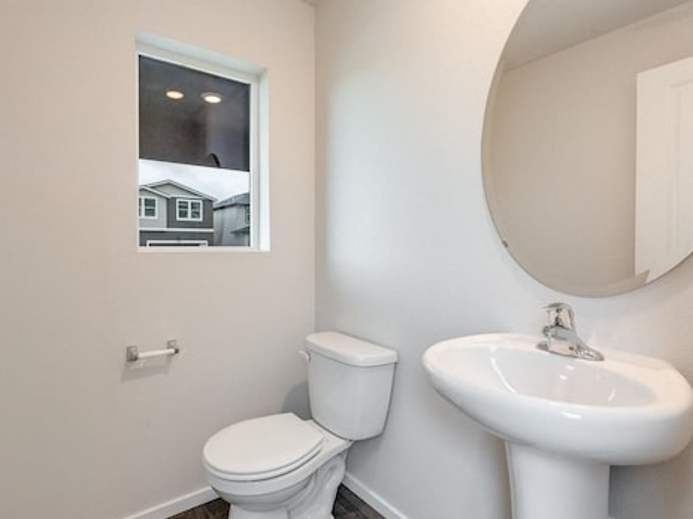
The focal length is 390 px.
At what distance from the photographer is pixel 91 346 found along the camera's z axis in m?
1.44

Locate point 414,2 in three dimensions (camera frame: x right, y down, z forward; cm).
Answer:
(25, -97, 147)

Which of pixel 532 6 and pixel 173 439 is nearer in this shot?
pixel 532 6

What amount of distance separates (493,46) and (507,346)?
3.01 feet

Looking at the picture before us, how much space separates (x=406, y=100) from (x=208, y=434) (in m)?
1.66

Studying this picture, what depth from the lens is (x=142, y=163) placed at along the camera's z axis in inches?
65.1

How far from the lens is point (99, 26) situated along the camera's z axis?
1.42 meters

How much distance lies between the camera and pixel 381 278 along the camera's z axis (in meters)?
1.66

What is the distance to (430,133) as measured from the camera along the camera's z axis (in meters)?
1.43

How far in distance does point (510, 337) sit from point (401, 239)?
22.6 inches

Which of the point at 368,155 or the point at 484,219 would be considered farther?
the point at 368,155

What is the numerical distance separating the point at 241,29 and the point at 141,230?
102cm

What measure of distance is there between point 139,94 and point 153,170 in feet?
1.08

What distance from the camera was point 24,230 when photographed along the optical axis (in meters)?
1.30

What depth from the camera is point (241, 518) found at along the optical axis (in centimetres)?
137

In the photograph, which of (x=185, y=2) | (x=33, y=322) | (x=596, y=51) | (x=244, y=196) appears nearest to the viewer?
(x=596, y=51)

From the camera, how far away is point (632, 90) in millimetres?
996

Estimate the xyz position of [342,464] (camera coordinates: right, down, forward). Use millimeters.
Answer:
(-20, 842, 1602)

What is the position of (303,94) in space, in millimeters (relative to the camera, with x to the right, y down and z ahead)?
(-222, -842, 1969)

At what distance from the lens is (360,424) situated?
1.56 m

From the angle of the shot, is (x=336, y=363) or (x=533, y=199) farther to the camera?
(x=336, y=363)

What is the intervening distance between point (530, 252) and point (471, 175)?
322 millimetres

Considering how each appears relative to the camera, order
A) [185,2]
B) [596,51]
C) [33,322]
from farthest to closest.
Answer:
[185,2], [33,322], [596,51]
